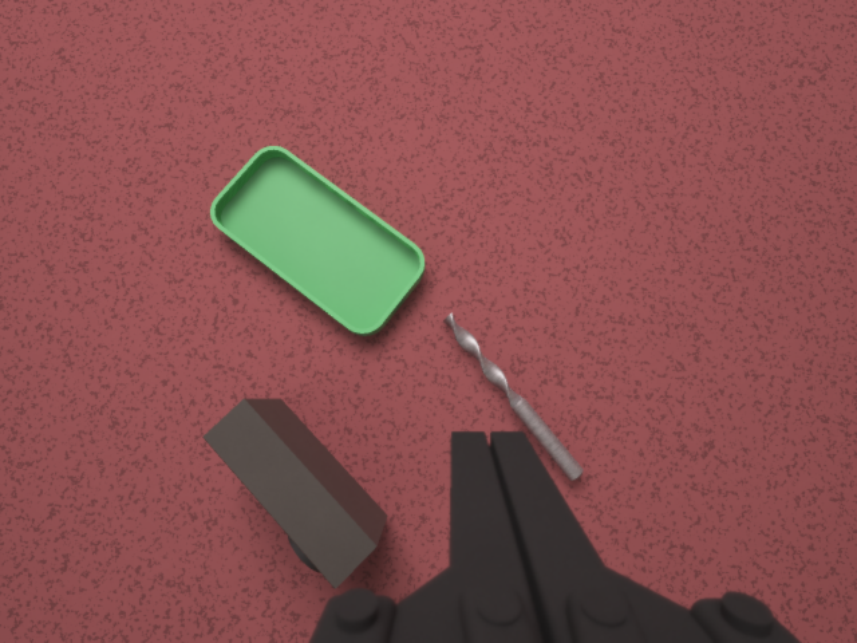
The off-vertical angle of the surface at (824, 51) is 90 deg.
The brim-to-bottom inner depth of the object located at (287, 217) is 0.3 in.
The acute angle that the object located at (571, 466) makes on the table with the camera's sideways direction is 51 deg.
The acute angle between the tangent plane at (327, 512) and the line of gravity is 90 deg.
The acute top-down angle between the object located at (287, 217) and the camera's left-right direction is 37 deg.
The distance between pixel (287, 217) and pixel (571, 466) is 8.1 in.
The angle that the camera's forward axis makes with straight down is 10 deg.
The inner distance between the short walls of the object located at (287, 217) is 4.5 in.
